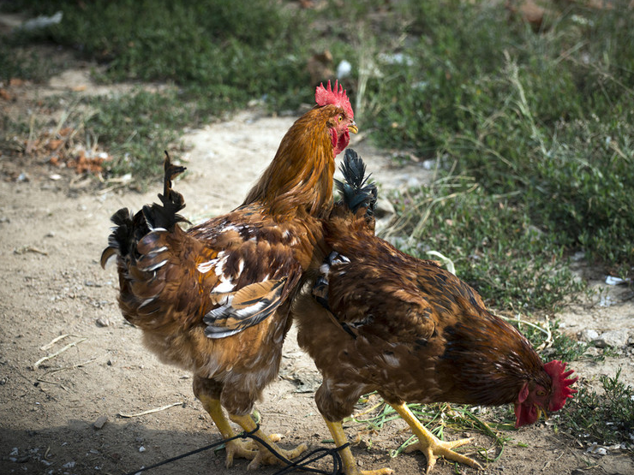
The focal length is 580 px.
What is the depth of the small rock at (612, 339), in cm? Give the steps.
Edges: (591, 341), (629, 337)
Actual size ≈ 25.3 cm
Size in pixels = √((629 − 591)² + (341 − 337)²) = 38 px
Distance from the camera = focal length × actual size / size in pixels = 580 × 25.3 / 38 = 386.2 cm
